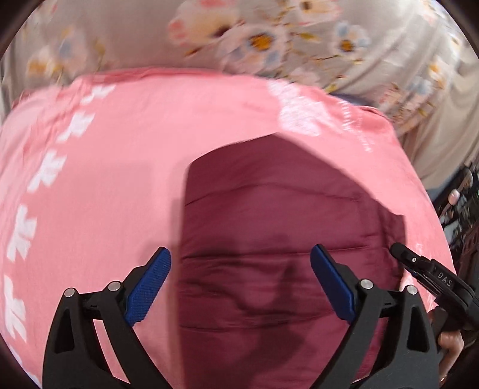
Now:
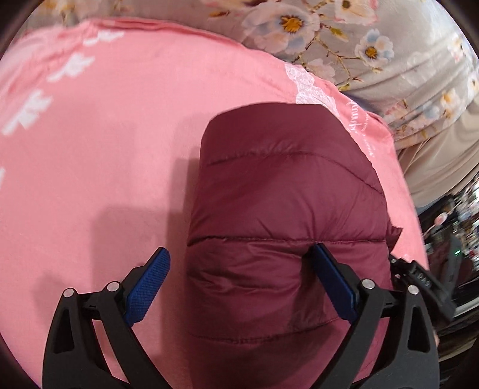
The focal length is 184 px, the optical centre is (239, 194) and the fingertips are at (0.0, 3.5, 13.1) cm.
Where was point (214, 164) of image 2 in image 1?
[193, 202]
